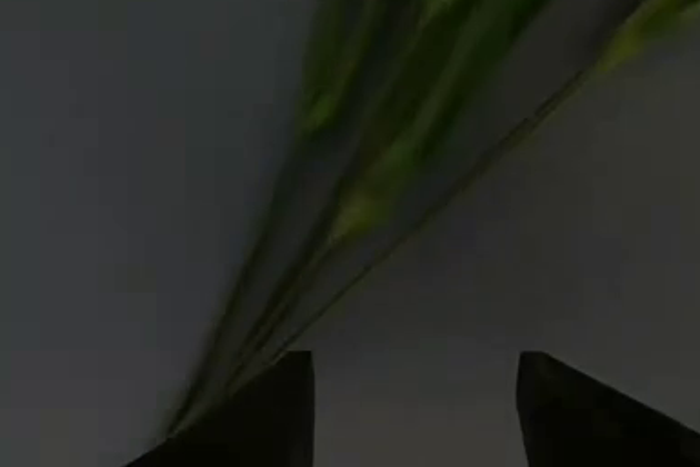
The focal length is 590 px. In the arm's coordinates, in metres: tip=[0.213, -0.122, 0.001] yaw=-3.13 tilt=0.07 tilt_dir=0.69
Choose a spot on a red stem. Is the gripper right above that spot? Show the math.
Red stem: at (379, 160)
Spot straight below the gripper: (421, 338)
Offset right in the image ~ -0.009 m
Offset up in the image ~ 0.036 m
Image right, in the arm's axes = (cos(yaw), sin(yaw)) = (cos(-3.13), sin(-3.13)) = (-1.000, -0.012)
Image up, in the arm's axes = (-sin(yaw), cos(yaw)) = (0.012, -1.000)
Move = offset right * image right + offset up * image up = -0.009 * (-1.000, -0.012) + 0.036 * (0.012, -1.000) = (0.009, -0.036) m
New position = tip + move = (0.213, -0.122) + (0.009, -0.036) = (0.222, -0.158) m
Distance to move = sqrt(0.009**2 + (-0.036)**2) = 0.037 m
Lined up (within 0.02 m)? 0.037 >= 0.02, so no
